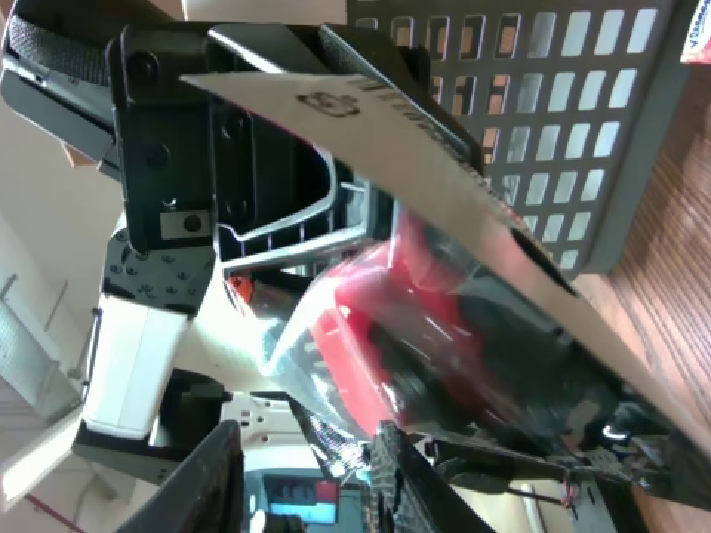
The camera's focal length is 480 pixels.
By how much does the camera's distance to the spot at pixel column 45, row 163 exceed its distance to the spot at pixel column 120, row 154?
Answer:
2.30 metres
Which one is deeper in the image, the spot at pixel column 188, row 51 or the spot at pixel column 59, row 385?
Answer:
the spot at pixel column 59, row 385
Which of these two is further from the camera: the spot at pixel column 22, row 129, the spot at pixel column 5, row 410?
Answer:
the spot at pixel column 5, row 410
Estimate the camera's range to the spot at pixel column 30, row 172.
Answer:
2.44 metres
